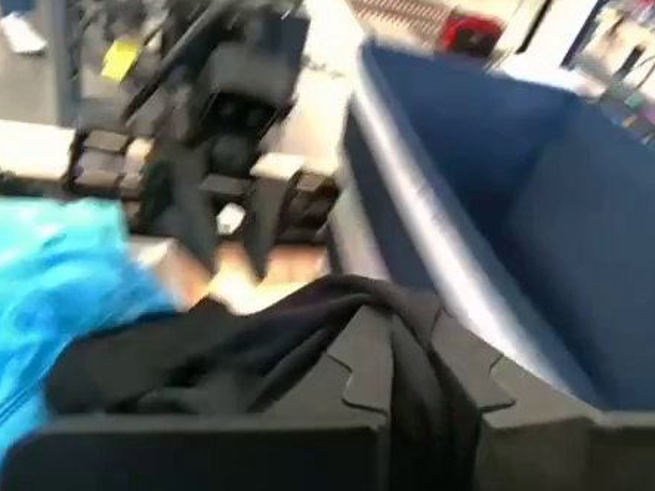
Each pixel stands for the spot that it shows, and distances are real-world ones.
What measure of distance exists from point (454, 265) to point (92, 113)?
1.882m

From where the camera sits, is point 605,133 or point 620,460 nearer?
point 620,460

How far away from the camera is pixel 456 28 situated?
3.471 metres

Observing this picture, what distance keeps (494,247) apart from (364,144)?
0.875 ft

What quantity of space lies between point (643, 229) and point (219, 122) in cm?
37.2

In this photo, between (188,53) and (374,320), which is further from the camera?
(188,53)

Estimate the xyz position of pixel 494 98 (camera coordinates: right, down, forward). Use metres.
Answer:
(0.165, -0.145, 0.462)

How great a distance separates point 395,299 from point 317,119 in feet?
7.790

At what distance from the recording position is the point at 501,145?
0.493 metres

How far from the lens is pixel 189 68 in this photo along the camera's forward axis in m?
0.338

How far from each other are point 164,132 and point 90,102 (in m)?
1.737

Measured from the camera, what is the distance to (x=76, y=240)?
42.3cm

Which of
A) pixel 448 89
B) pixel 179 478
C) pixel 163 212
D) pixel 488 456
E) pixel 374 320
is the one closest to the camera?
pixel 179 478

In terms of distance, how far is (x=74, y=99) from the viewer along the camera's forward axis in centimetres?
166.3

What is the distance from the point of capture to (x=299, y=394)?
6.3 centimetres

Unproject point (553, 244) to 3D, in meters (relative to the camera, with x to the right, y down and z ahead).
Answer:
(0.238, -0.001, 0.491)

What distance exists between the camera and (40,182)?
0.522 metres

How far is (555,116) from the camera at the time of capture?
1.605 ft

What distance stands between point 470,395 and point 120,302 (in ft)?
1.178

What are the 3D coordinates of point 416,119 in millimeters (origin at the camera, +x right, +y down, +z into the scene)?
(85, -121, 455)

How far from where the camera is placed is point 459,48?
11.674 feet

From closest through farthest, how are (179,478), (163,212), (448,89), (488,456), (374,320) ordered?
1. (179,478)
2. (488,456)
3. (374,320)
4. (163,212)
5. (448,89)
